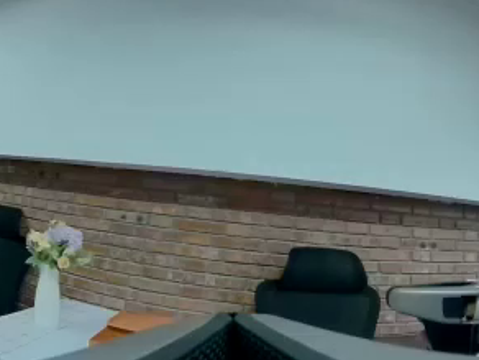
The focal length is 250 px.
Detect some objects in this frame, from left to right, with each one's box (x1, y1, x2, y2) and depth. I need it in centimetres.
1. flower bouquet: [26, 220, 92, 329]; 73.3 cm
2. white flower vase: [34, 266, 61, 329]; 70.9 cm
3. black armchair: [256, 248, 381, 339]; 90.0 cm

